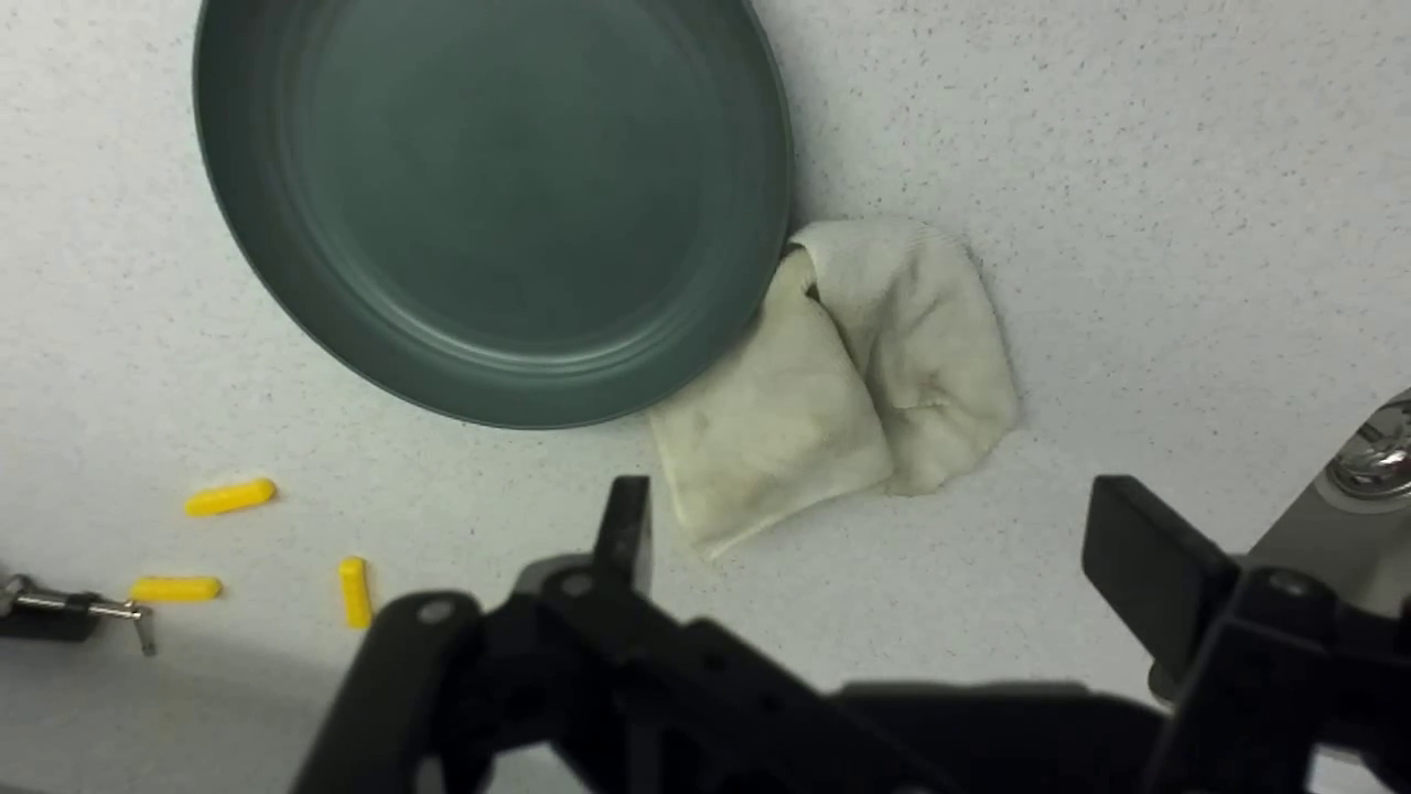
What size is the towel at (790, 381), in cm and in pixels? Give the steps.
Actual size ≈ 17.6 cm
Opposite edges: (650, 424), (995, 320)
Apparent size = √((995 - 650)² + (424 - 320)²) = 360 px
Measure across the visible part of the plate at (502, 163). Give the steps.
Actual size ≈ 24.9 cm
Opposite edges: (224, 213), (787, 213)
Apparent size = 787 - 224 = 563 px
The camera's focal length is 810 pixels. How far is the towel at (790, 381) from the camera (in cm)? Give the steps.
Depth = focal length × actual size / apparent size = 810 × 17.6 / 360 = 39.6 cm
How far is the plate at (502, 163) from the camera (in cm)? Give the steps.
Depth = focal length × actual size / apparent size = 810 × 24.9 / 563 = 35.8 cm
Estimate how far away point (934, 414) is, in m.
0.415
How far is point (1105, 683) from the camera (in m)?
0.504
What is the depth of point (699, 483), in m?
0.403
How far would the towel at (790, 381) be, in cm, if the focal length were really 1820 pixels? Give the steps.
Depth = focal length × actual size / apparent size = 1820 × 17.6 / 360 = 89.0 cm
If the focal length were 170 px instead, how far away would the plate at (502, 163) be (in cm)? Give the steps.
Depth = focal length × actual size / apparent size = 170 × 24.9 / 563 = 7.5 cm
